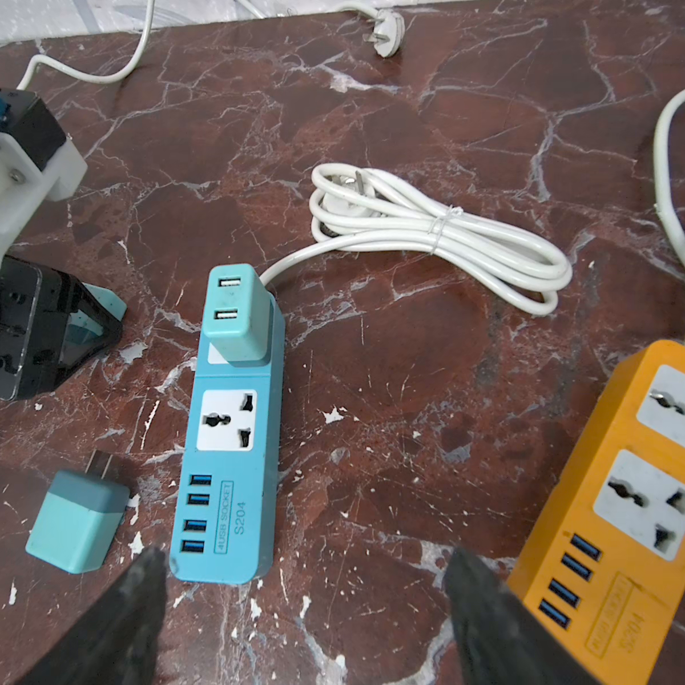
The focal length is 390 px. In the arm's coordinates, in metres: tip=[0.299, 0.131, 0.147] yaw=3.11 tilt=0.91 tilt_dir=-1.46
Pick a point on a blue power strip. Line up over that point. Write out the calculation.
Blue power strip: pixel (235, 461)
Going straight down, the gripper lands at: (346, 551)
Offset right in the picture ≈ -0.058 m
Offset up in the picture ≈ 0.042 m
Picture right, in the arm's axes = (cos(yaw), sin(yaw)) = (cos(3.11), sin(3.11)) = (-1.000, 0.032)
Picture up, in the arm's axes = (-sin(yaw), cos(yaw)) = (-0.032, -1.000)
Move = offset right * picture right + offset up * picture up = -0.058 * (-1.000, 0.032) + 0.042 * (-0.032, -1.000) = (0.057, -0.044) m
Goal = tip + move = (0.299, 0.131) + (0.057, -0.044) = (0.356, 0.087) m
Length of the move = sqrt(0.057^2 + (-0.044)^2) = 0.072 m
Lined up before the move (within 0.02 m)? 0.072 >= 0.02, so no
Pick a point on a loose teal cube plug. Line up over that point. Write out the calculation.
Loose teal cube plug: pixel (74, 525)
Going straight down, the gripper lands at: (346, 551)
Offset right in the picture ≈ -0.154 m
Offset up in the picture ≈ 0.010 m
Picture right, in the arm's axes = (cos(yaw), sin(yaw)) = (cos(3.11), sin(3.11)) = (-1.000, 0.032)
Picture up, in the arm's axes = (-sin(yaw), cos(yaw)) = (-0.032, -1.000)
Move = offset right * picture right + offset up * picture up = -0.154 * (-1.000, 0.032) + 0.010 * (-0.032, -1.000) = (0.154, -0.015) m
Goal = tip + move = (0.299, 0.131) + (0.154, -0.015) = (0.453, 0.116) m
Length of the move = sqrt(0.154^2 + (-0.015)^2) = 0.155 m
Lined up before the move (within 0.02 m)? 0.155 >= 0.02, so no
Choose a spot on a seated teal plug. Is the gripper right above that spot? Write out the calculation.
Seated teal plug: pixel (235, 314)
Going straight down, the gripper lands at: (346, 551)
Offset right in the picture ≈ -0.048 m
Offset up in the picture ≈ 0.104 m
Picture right, in the arm's axes = (cos(yaw), sin(yaw)) = (cos(3.11), sin(3.11)) = (-1.000, 0.032)
Picture up, in the arm's axes = (-sin(yaw), cos(yaw)) = (-0.032, -1.000)
Move = offset right * picture right + offset up * picture up = -0.048 * (-1.000, 0.032) + 0.104 * (-0.032, -1.000) = (0.045, -0.106) m
Goal = tip + move = (0.299, 0.131) + (0.045, -0.106) = (0.344, 0.025) m
Length of the move = sqrt(0.045^2 + (-0.106)^2) = 0.115 m
Lined up (within 0.02 m)? 0.115 >= 0.02, so no
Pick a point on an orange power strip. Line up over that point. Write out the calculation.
Orange power strip: pixel (645, 492)
Going straight down, the gripper lands at: (346, 551)
Offset right in the picture ≈ 0.143 m
Offset up in the picture ≈ 0.026 m
Picture right, in the arm's axes = (cos(yaw), sin(yaw)) = (cos(3.11), sin(3.11)) = (-1.000, 0.032)
Picture up, in the arm's axes = (-sin(yaw), cos(yaw)) = (-0.032, -1.000)
Move = offset right * picture right + offset up * picture up = 0.143 * (-1.000, 0.032) + 0.026 * (-0.032, -1.000) = (-0.144, -0.021) m
Goal = tip + move = (0.299, 0.131) + (-0.144, -0.021) = (0.155, 0.110) m
Length of the move = sqrt((-0.144)^2 + (-0.021)^2) = 0.146 m
Lined up before the move (within 0.02 m)? 0.146 >= 0.02, so no
